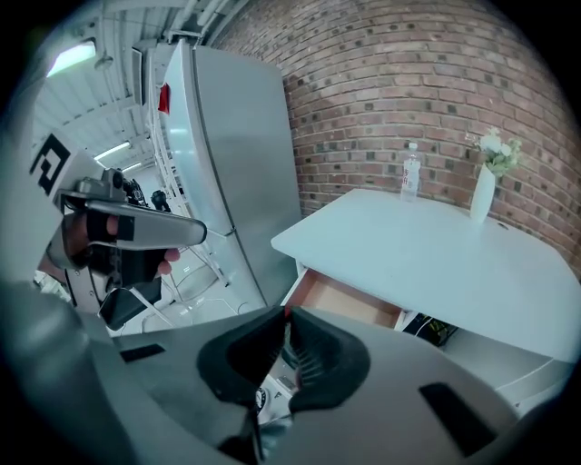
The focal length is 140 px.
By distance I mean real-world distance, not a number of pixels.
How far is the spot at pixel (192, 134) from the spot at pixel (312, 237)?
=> 505 mm
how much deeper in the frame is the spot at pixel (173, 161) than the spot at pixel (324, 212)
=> 162 mm
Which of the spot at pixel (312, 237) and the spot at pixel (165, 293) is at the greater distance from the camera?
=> the spot at pixel (165, 293)
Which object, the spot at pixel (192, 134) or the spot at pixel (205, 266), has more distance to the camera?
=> the spot at pixel (205, 266)
